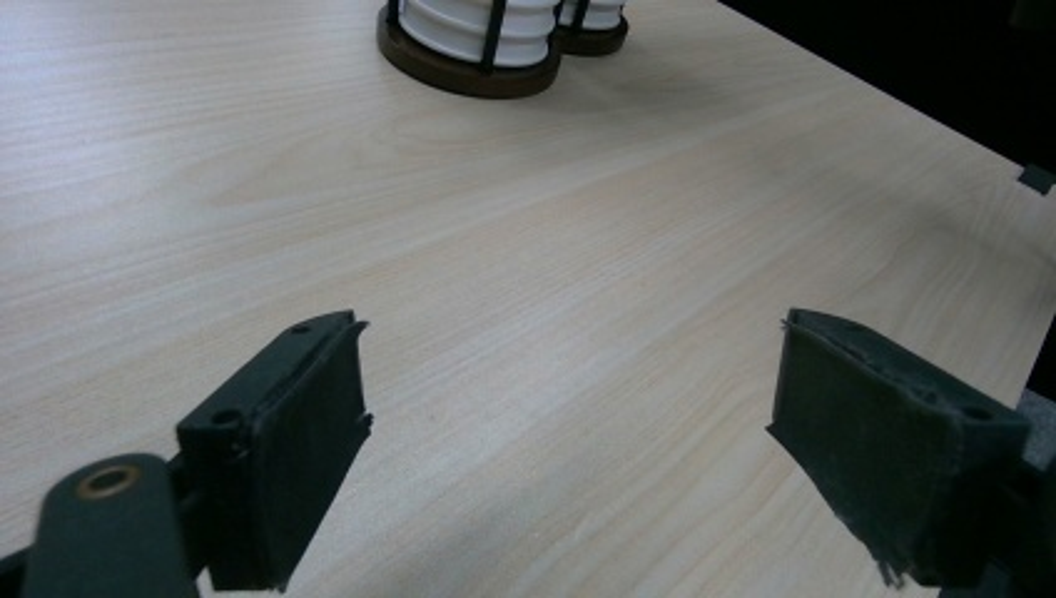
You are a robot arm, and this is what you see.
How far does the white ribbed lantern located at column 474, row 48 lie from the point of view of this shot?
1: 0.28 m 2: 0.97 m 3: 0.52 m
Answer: 1: 0.28 m
